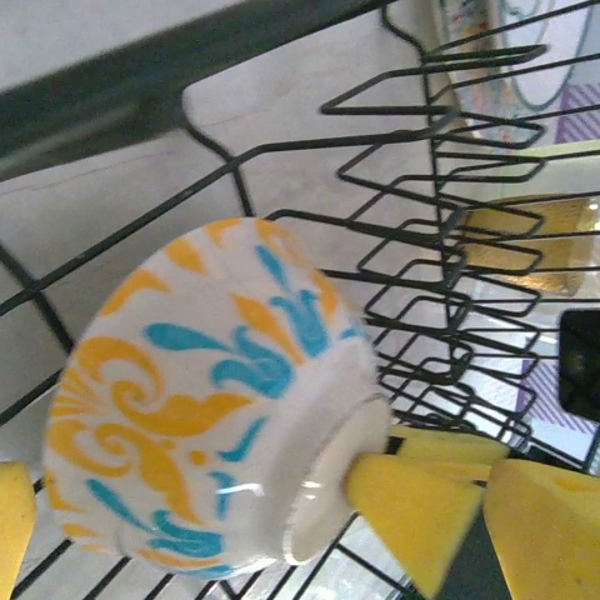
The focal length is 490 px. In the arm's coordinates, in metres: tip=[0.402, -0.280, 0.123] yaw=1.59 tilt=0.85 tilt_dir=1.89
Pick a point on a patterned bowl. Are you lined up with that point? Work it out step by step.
Patterned bowl: pixel (218, 405)
Spot straight below the gripper: (169, 439)
Offset right in the picture ≈ 0.009 m
Offset up in the picture ≈ 0.007 m
Picture right, in the arm's axes = (cos(yaw), sin(yaw)) = (cos(1.59), sin(1.59)) = (-0.019, 1.000)
Picture up, in the arm's axes = (-sin(yaw), cos(yaw)) = (-1.000, -0.019)
Move = offset right · picture right + offset up · picture up = 0.009 · (-0.019, 1.000) + 0.007 · (-1.000, -0.019) = (-0.007, 0.009) m
New position = tip + move = (0.402, -0.280) + (-0.007, 0.009) = (0.395, -0.271) m
Distance to move = √((-0.007)² + 0.009²) = 0.011 m
Lined up (within 0.02 m)? 0.011 < 0.02, so yes
